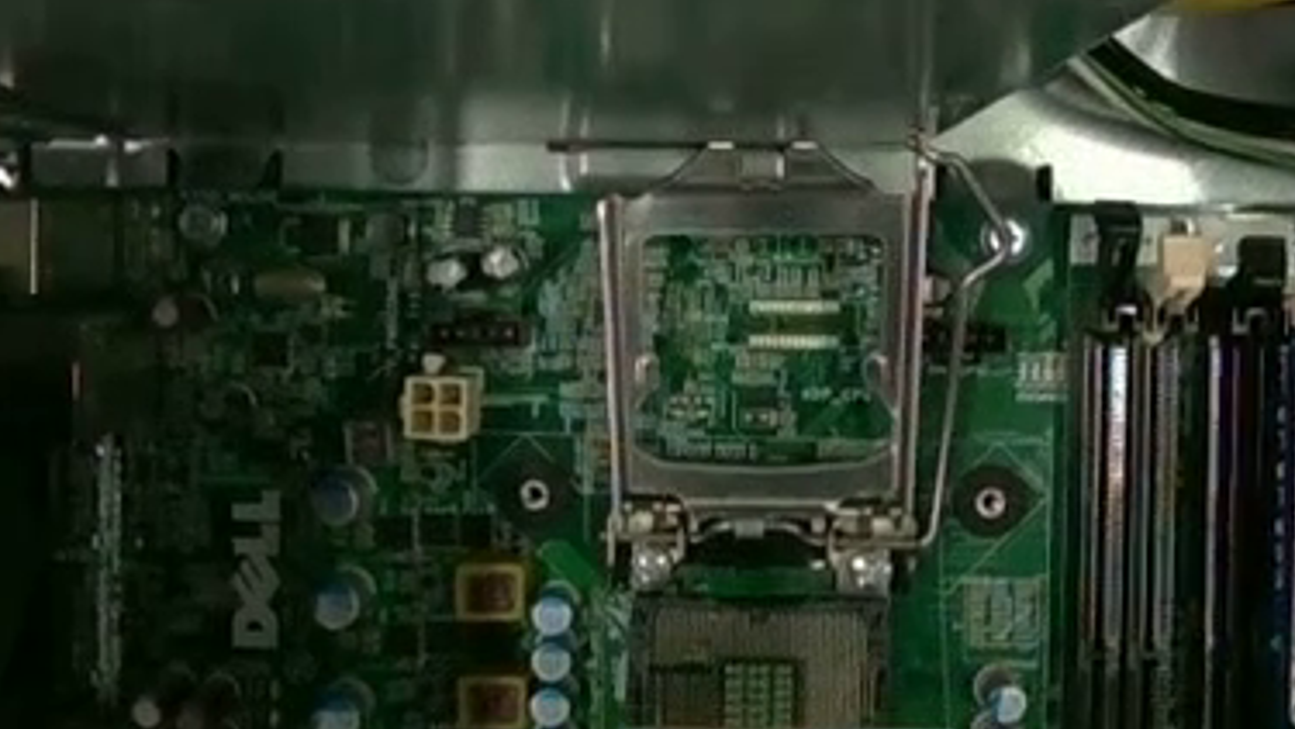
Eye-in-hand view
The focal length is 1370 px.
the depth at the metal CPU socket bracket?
222 mm

